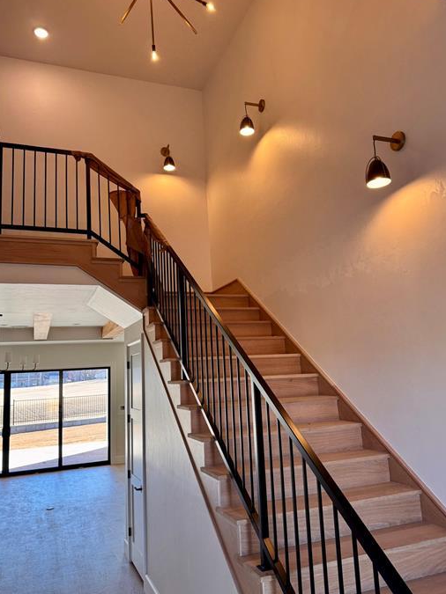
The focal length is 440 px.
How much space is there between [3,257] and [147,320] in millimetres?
1354

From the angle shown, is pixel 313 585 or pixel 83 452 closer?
pixel 313 585

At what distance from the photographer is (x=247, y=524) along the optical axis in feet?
7.34

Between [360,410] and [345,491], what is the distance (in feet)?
2.13

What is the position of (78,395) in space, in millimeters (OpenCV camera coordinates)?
(-3341, 2289, 10087)

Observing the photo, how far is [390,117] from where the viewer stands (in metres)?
2.97

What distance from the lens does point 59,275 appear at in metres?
3.96

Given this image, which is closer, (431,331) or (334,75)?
(431,331)

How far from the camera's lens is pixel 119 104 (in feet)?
20.7

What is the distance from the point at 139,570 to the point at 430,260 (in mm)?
3886

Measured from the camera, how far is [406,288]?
9.19 feet

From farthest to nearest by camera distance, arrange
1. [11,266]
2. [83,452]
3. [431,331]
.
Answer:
[83,452] → [11,266] → [431,331]

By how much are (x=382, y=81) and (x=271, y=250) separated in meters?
1.96

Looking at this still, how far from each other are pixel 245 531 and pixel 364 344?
5.16ft

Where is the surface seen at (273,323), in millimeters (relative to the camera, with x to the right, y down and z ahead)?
(517, 270, 4444)

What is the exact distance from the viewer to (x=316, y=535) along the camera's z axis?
2.37 meters

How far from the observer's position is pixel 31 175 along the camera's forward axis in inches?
226

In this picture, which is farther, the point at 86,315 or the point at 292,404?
the point at 86,315

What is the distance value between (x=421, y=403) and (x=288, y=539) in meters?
1.14

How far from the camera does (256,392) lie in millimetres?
2174

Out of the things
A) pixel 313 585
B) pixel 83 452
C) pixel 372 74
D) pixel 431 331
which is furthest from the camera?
pixel 83 452

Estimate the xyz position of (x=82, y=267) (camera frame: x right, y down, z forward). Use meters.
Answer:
(-1.28, -0.27, 3.98)

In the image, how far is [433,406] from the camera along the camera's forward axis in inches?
102
